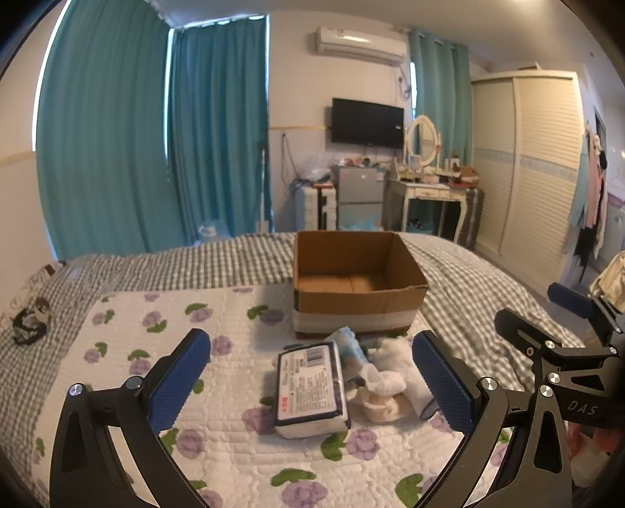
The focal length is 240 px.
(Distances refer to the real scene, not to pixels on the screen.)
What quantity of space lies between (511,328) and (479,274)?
0.497m

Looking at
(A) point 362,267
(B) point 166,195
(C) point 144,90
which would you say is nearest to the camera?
(A) point 362,267

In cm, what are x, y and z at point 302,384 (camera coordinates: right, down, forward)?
(-0.8, 13.6, 24.8)

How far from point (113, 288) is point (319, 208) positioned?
1.524 metres

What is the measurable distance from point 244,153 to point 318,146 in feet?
2.150

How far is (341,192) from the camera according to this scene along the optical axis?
1.790 m

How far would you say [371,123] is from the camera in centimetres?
184.5

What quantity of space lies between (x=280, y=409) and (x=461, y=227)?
2423 mm

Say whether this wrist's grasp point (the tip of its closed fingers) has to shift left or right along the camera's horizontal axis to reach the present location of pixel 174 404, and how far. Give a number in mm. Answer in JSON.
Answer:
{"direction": "left", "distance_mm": 50}

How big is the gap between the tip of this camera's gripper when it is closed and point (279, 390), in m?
0.166

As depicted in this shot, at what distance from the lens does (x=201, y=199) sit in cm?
200.5

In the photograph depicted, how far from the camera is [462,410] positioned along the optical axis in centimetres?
5.8

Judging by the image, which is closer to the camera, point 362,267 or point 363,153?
point 362,267

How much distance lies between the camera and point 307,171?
179.2 centimetres

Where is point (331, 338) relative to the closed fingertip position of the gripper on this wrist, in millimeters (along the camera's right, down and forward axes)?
(31, 69, 195)

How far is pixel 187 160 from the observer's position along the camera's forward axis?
1.808 m

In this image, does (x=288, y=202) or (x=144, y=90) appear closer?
(x=144, y=90)

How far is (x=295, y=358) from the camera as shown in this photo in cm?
28.6

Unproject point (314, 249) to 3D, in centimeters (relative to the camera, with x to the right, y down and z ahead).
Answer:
(1.1, -2.8, 49.3)

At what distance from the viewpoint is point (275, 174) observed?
2.020 m

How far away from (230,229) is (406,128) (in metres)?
1.932

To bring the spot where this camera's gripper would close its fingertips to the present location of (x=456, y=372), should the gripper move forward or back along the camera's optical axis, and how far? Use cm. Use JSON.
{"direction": "back", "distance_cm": 6.1}

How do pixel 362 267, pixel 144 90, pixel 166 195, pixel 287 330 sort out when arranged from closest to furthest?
pixel 287 330 → pixel 362 267 → pixel 144 90 → pixel 166 195

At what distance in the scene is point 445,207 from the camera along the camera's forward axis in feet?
7.238

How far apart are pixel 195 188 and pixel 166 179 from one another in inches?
11.73

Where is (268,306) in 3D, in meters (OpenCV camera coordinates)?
(-0.076, 0.081, 0.447)

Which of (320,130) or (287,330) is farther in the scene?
(320,130)
